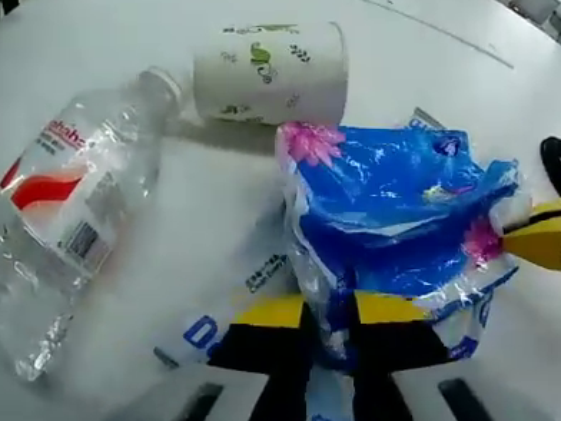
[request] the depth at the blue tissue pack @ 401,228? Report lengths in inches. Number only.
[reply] 4.5
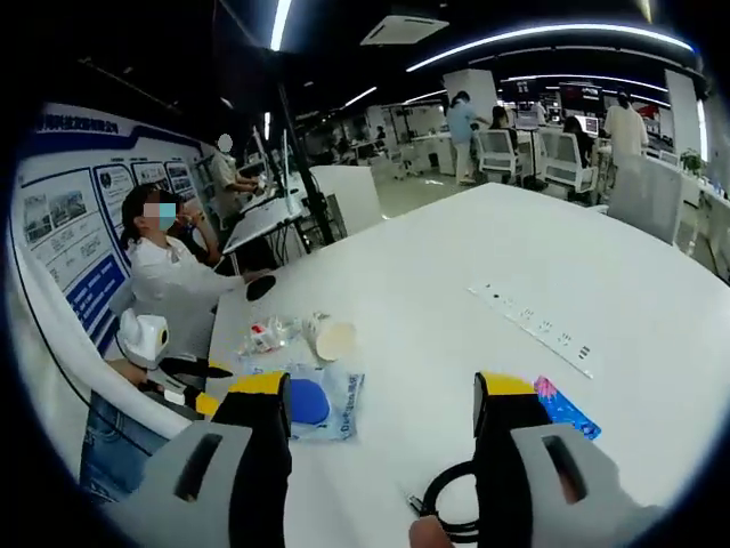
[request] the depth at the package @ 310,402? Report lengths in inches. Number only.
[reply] 11.8
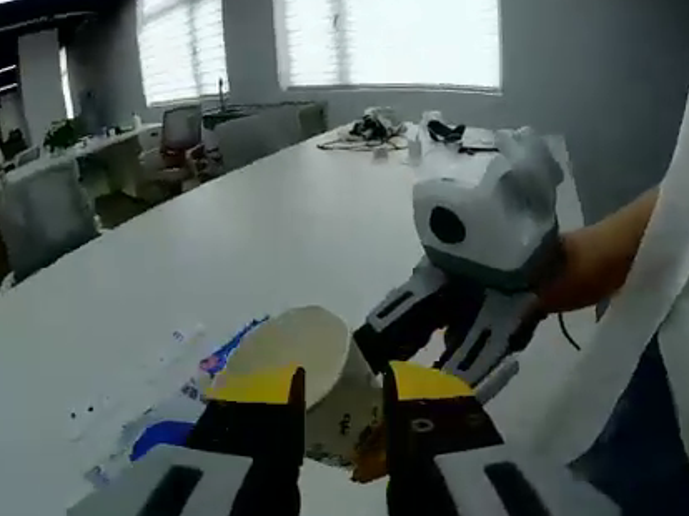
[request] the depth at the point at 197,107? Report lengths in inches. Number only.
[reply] 102.7
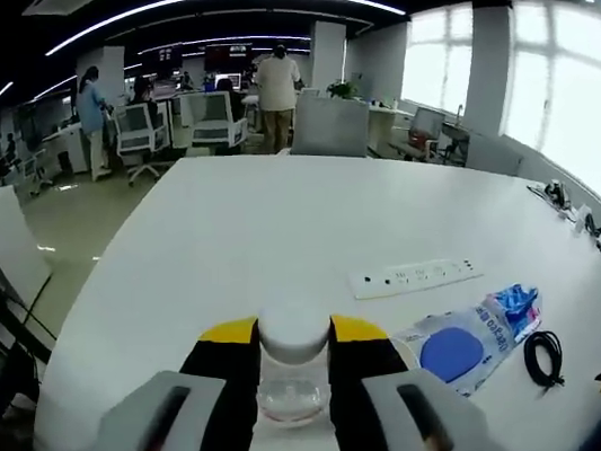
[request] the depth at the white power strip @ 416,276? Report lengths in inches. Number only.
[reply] 14.1
